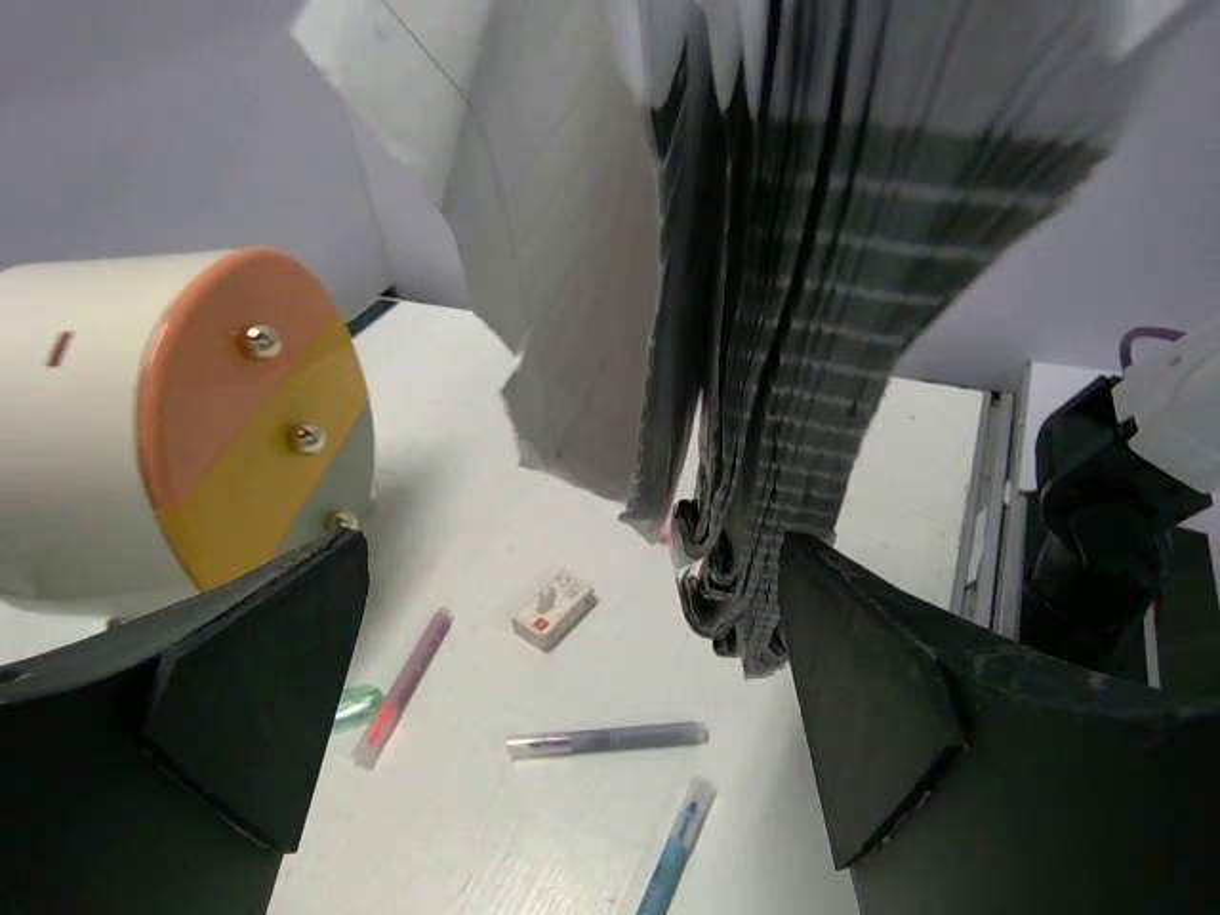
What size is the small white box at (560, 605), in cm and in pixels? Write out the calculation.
True size ≈ 5.6 cm
Edge pixels: (526, 640), (583, 583)
Size in pixels = √((583 - 526)² + (640 - 583)²) = 81 px
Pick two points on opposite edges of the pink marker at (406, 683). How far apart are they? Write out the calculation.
True size ≈ 11.6 cm
Edge pixels: (360, 764), (447, 612)
Size in pixels = √((447 - 360)² + (764 - 612)²) = 175 px
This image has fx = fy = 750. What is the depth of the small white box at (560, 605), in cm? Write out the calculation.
Distance = focal length × true size / size in pixels = 750 × 5.6 / 81 = 51.9 cm
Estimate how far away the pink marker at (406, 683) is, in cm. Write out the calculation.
Distance = focal length × true size / size in pixels = 750 × 11.6 / 175 = 49.7 cm
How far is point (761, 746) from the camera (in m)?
0.442
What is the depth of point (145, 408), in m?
0.371
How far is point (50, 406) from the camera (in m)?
0.381
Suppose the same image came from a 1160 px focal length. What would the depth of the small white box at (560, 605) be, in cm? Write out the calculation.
Distance = focal length × true size / size in pixels = 1160 × 5.6 / 81 = 80.2 cm
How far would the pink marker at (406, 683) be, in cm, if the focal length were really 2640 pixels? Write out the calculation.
Distance = focal length × true size / size in pixels = 2640 × 11.6 / 175 = 175.0 cm
